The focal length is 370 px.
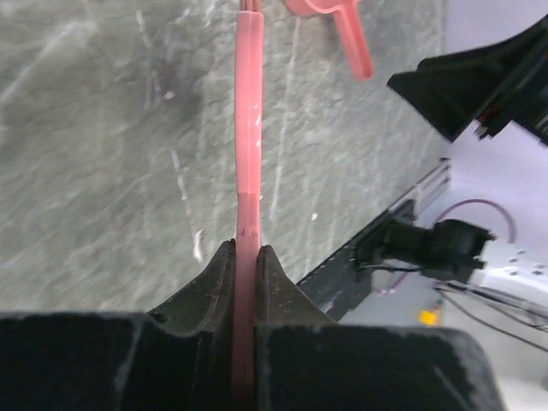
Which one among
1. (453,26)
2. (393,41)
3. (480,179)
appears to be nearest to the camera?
(393,41)

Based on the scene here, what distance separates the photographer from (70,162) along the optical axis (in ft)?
0.803

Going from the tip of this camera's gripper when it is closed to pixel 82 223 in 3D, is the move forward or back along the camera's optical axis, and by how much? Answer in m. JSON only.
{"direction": "forward", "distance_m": 0.109}

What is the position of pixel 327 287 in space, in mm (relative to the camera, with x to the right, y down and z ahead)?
(75, 115, 521)

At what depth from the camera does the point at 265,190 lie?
0.390 m

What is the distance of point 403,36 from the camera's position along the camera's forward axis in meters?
0.552

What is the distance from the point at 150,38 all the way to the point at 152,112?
2.10 inches

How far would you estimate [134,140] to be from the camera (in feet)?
0.902

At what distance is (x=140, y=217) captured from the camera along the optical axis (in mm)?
291

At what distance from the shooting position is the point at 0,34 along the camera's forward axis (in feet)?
0.671

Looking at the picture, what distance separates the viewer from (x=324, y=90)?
43.4 cm

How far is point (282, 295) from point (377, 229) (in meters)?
0.524

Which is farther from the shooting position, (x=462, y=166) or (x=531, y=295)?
(x=462, y=166)

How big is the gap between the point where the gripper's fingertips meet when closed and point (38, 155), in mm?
169

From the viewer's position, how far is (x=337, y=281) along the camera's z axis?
539 mm

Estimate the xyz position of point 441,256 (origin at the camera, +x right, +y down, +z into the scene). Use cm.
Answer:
(23.7, 7.2, 52.6)

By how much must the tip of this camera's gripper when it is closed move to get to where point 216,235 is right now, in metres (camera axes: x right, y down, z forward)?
(-0.046, 0.011, 0.205)

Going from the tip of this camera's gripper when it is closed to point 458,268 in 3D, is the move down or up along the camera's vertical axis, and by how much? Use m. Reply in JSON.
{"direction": "down", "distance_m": 0.069}

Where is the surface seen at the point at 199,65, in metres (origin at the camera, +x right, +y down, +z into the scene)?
(-0.062, -0.115, 0.304)

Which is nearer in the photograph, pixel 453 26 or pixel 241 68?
pixel 241 68

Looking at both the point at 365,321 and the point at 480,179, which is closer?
the point at 365,321

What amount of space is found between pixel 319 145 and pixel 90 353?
42.6cm

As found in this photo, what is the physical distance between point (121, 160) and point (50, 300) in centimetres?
10.9

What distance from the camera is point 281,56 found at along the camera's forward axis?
372mm

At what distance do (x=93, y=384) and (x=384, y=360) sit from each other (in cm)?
2.9

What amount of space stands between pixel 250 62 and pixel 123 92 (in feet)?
0.532

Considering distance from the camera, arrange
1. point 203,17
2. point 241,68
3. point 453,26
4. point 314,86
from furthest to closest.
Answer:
point 453,26, point 314,86, point 203,17, point 241,68
